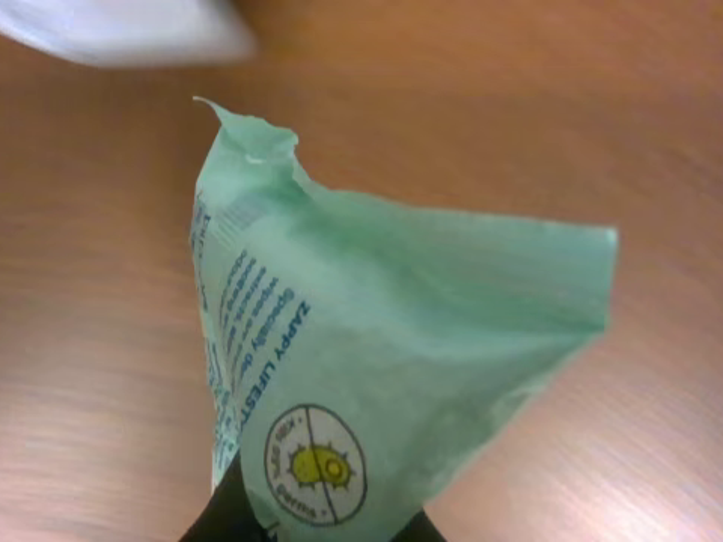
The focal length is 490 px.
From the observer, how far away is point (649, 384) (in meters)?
0.195

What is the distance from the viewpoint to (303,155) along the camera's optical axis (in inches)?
7.85

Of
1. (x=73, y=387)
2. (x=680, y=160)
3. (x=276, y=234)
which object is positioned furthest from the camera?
(x=73, y=387)

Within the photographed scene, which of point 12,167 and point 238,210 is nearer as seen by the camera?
point 238,210

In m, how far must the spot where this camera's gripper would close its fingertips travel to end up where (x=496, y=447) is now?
0.134

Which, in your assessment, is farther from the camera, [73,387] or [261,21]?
[73,387]

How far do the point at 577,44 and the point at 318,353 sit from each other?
0.548 feet

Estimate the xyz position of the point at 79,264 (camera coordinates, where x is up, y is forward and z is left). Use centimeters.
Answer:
(0.3, 22.0, 13.5)

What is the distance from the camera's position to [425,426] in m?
0.065

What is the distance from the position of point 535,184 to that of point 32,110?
224 millimetres

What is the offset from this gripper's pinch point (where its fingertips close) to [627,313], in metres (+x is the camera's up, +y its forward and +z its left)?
(0.019, 0.098, -0.108)

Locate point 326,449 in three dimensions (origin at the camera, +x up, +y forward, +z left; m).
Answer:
(-0.023, 0.064, 0.005)

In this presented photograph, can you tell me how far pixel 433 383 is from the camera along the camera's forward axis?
2.62 inches

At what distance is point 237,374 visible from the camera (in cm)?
7.6

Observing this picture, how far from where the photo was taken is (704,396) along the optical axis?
0.632 feet

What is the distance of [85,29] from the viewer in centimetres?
17.8

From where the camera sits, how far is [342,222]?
85 millimetres

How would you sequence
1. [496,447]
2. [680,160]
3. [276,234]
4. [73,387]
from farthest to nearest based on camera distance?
[73,387] > [496,447] > [680,160] > [276,234]

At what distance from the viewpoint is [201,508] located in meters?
0.230

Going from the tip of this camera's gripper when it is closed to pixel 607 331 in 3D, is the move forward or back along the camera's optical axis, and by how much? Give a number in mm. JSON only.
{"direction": "forward", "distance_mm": 100}

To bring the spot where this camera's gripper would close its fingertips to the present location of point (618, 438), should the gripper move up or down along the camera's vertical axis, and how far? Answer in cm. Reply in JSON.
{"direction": "down", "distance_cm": 3.0}

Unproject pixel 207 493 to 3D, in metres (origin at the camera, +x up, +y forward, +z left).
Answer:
(-0.107, 0.228, 0.074)

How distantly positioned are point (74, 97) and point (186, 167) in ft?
0.210

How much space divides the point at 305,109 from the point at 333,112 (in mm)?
12

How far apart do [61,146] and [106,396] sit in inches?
4.80

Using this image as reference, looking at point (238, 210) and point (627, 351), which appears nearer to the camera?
point (238, 210)

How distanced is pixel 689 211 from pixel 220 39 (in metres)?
0.190
